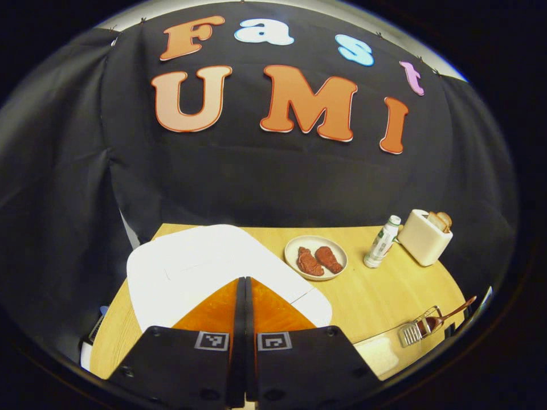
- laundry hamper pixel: not in this picture
- wooden table (x, y): (380,296)
- depth of the small bottle: 48.4 centimeters
